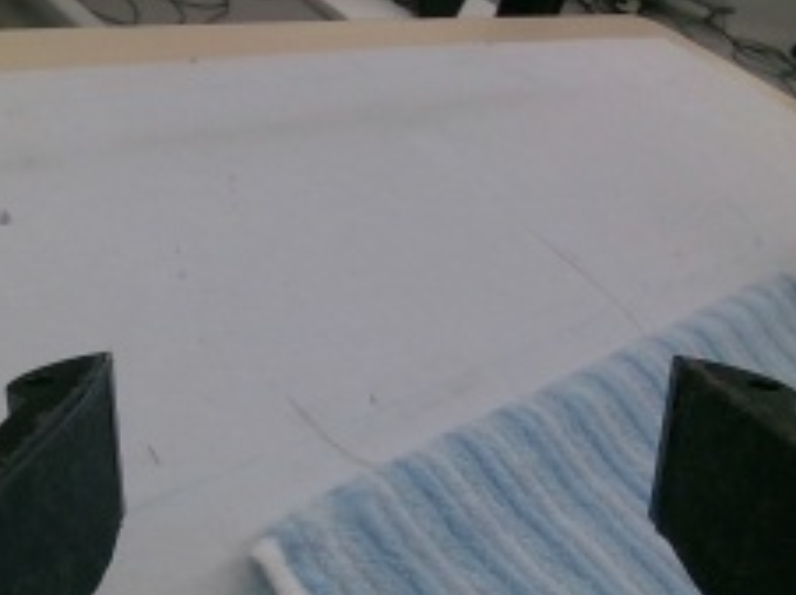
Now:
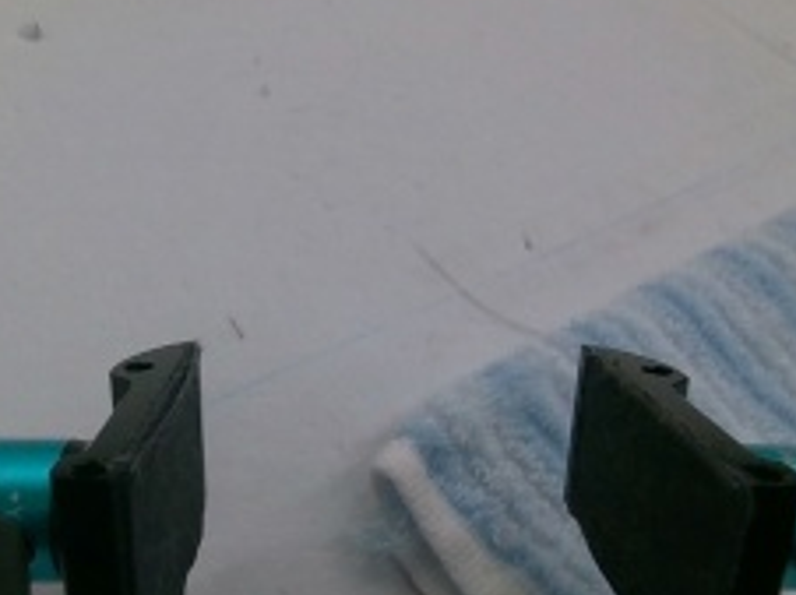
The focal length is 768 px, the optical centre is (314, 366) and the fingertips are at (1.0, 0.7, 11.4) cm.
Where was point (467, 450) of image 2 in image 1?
[314, 546]
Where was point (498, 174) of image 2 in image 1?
[354, 346]
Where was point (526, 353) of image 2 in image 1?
[360, 480]
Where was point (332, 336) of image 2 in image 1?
[224, 463]
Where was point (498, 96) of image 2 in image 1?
[359, 286]
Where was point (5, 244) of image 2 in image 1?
out of view
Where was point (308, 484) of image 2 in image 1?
[203, 570]
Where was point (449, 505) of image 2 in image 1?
[300, 584]
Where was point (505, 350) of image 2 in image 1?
[347, 477]
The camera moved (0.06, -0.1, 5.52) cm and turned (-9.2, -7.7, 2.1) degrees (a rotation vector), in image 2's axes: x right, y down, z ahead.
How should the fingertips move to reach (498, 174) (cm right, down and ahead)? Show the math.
Same point in image 1: (354, 346)
Lens distortion: small
Without the rotation = (354, 346) rotated by (9.2, 7.7, -2.1) degrees = (458, 216)
Parallax in y = 216 - 174 = 42 px
Pixels from centre = 216 - 366 = -150 px
Depth = (focal length * move down - pixels from centre * move ahead) / parallax = (768 * (-0.1) - (-150) * 5.52) / 42 = (-76.8 - (-828)) / 42 = 751.2 / 42 = 17.9 cm
Right of the camera = (x - centre x) * depth / focal length = (498 - 314) * 17.9 / 768 = 4.3 cm
Down from the camera = (y - centre y) * depth / focal length = (174 - 366) * 17.9 / 768 = -4.5 cm
From the fingertips = (right, down, depth) - fingertips = (4.3, -4.5, 17.9) - (1.0, 0.7, 11.4) = (3.3, -5.2, 6.5) cm
Between the fingers? no
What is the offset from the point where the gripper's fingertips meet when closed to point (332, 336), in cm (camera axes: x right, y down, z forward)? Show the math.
Same point in image 1: (224, 463)
Lens distortion: small
Without the rotation = (224, 463) rotated by (9.2, 7.7, -2.1) degrees = (329, 340)
Parallax in y = 340 - 336 = 4 px, too small to triangulate
Depth ~ 14.0 cm
Right of the camera = (x - centre x) * depth / focal length = (332 - 314) * 14.0 / 768 = 0.3 cm
Down from the camera = (y - centre y) * depth / focal length = (336 - 366) * 14.0 / 768 = -0.5 cm
From the fingertips = (right, down, depth) - fingertips = (0.3, -0.5, 14.0) - (1.0, 0.7, 11.4) = (-0.7, -1.2, 2.6) cm
Between the fingers? no
